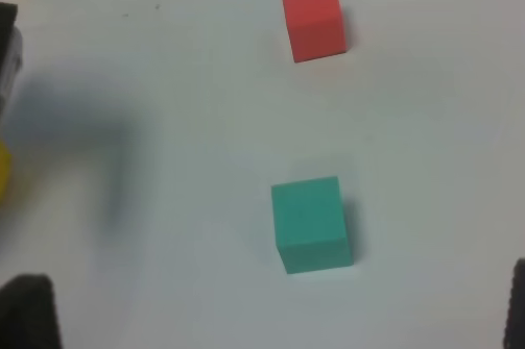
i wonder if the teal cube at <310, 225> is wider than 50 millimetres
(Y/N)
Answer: N
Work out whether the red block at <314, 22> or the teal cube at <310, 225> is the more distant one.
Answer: The red block
